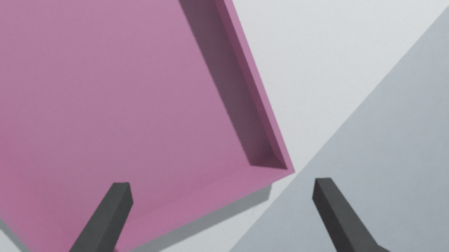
- the tray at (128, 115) side-to-side offset from the jaws: Left: 78 mm.
- the surface at (190, 141) offset from gripper (L/R): Left: 28 mm.
- jaw tip to the surface at (0, 116) distance: 190 mm.
- sideways and up-down TCP shift to the surface at (21, 75): Left: 151 mm; up: 41 mm.
- fingertips to the tray along approach axis: 93 mm.
